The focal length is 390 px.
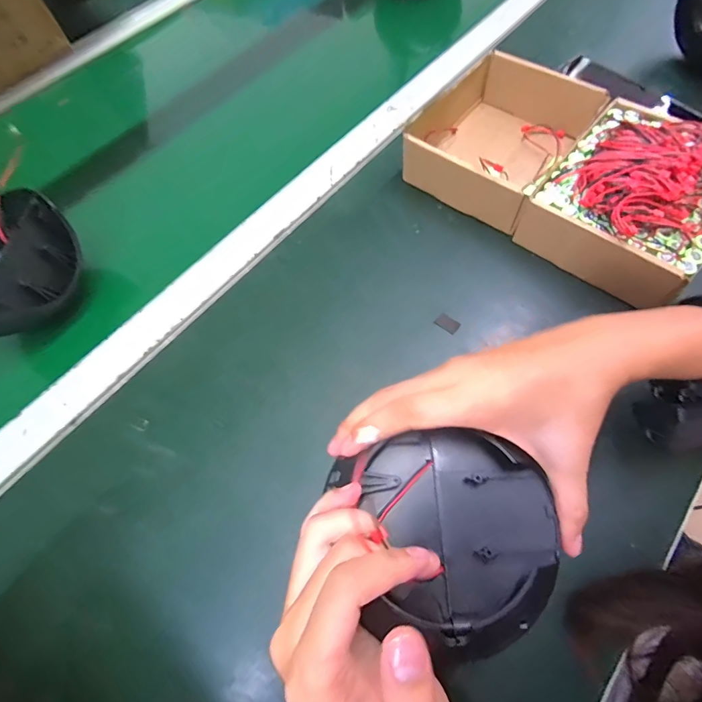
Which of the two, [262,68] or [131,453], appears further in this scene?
[262,68]

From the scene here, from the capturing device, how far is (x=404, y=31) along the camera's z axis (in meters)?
0.624

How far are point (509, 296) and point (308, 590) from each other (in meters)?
0.282

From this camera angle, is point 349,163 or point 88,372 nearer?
point 88,372

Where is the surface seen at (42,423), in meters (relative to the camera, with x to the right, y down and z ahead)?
(-0.252, 0.059, 0.333)

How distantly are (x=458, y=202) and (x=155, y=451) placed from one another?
1.140ft

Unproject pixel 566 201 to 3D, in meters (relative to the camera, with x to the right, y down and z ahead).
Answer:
(0.182, -0.127, 0.323)

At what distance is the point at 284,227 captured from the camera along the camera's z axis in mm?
398

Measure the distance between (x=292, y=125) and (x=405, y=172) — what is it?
1.875 feet

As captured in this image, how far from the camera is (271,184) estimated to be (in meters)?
0.888

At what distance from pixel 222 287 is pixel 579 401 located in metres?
0.310

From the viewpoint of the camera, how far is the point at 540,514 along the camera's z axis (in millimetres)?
210

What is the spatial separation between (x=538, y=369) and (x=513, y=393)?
0.78 inches

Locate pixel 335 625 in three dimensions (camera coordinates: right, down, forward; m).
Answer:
(-0.005, 0.103, 0.150)

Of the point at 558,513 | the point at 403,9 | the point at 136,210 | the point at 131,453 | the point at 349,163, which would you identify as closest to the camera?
the point at 558,513

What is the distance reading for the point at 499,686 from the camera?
0.239 m

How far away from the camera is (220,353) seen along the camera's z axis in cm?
34.6

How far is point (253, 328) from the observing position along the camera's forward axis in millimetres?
349

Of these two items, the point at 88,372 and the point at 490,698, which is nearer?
the point at 490,698

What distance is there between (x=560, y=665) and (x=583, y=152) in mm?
390

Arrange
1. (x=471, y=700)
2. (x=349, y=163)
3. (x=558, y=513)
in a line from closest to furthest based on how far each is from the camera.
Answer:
(x=558, y=513)
(x=471, y=700)
(x=349, y=163)

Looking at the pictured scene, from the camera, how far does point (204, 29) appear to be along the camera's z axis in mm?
713

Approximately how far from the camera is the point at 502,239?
37.2 cm
